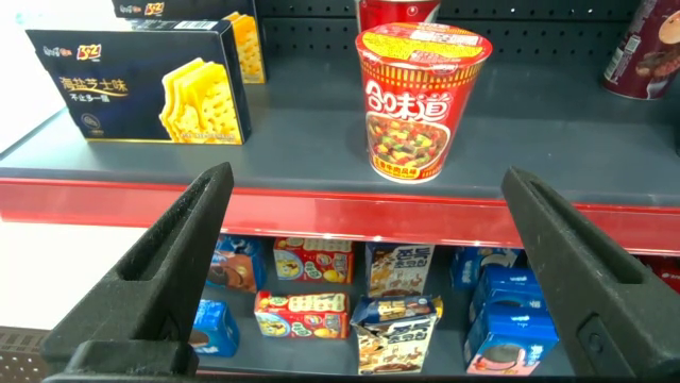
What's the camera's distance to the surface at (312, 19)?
47.1 centimeters
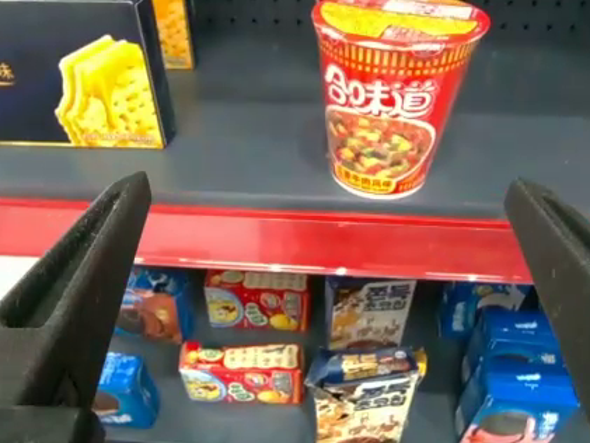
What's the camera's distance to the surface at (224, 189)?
29.2 centimeters
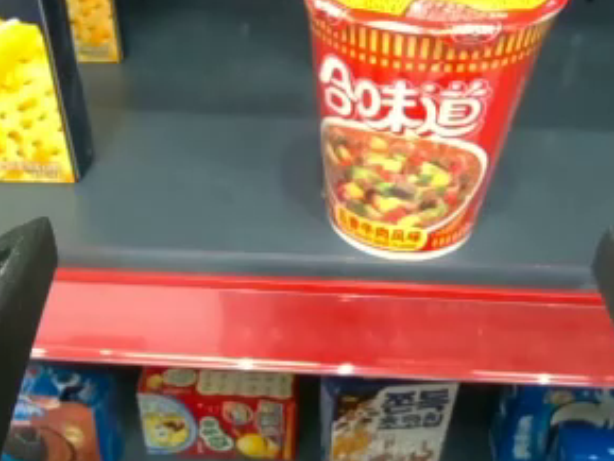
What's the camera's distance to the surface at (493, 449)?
66.6 centimeters
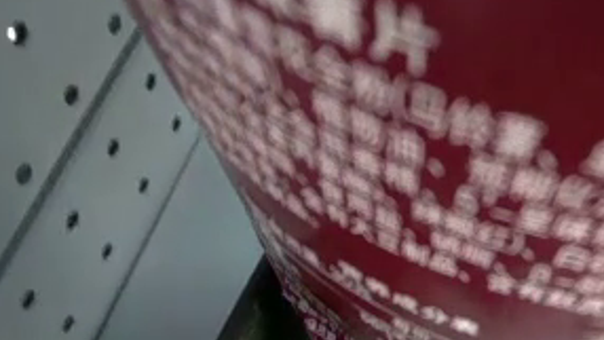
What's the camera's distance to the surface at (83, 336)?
20.9 centimeters
